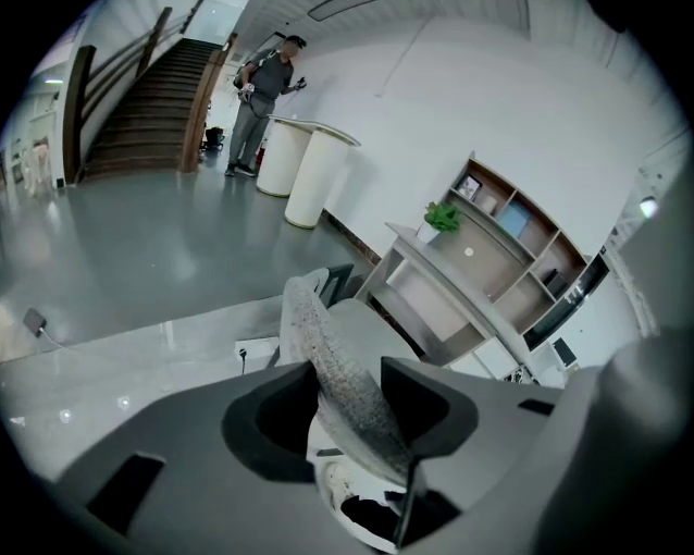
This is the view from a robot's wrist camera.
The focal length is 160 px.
Can you see the desk? Yes or no?
Yes

How far from the camera would you say the spot at pixel (342, 182) is (inches)? A rough figure will do.
Approximately 56 inches

Which one is more distant from the lens: the spot at pixel (217, 365) or the spot at pixel (380, 219)?
The spot at pixel (380, 219)

Taking depth into account, what's the distance between the small plant at (442, 218) and the spot at pixel (228, 271) (inches)? A rough figure will do.
Approximately 44 inches

